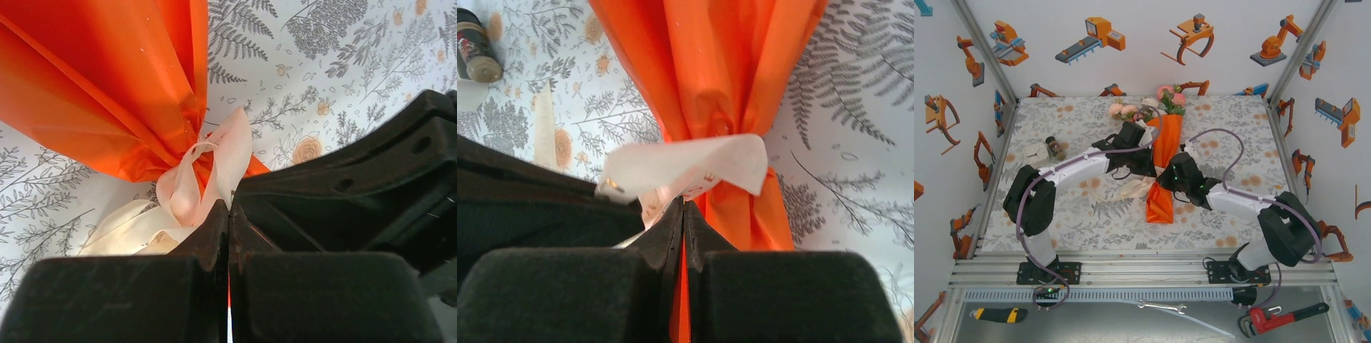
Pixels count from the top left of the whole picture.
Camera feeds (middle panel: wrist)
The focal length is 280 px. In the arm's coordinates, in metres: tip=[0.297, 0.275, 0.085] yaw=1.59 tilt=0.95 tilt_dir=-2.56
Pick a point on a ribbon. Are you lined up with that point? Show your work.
Ribbon: at (692, 164)
Going straight down, the gripper lands at: (683, 206)
Gap right in the image ≈ 0.024 m
Gap up in the image ≈ 0.026 m
Image right, in the arm's axes = (cos(yaw), sin(yaw)) = (cos(1.59), sin(1.59)) = (-0.019, 1.000)
Image up, in the arm's axes = (-sin(yaw), cos(yaw)) = (-1.000, -0.019)
Move = gap right × image right + gap up × image up = 0.024 × (-0.019, 1.000) + 0.026 × (-1.000, -0.019) = (-0.026, 0.024) m
Goal = tip + move = (0.297, 0.275) + (-0.026, 0.024) = (0.271, 0.299) m
Distance to move = √((-0.026)² + 0.024²) = 0.035 m
Lined up (within 0.02 m)? 0.035 ≥ 0.02, so no
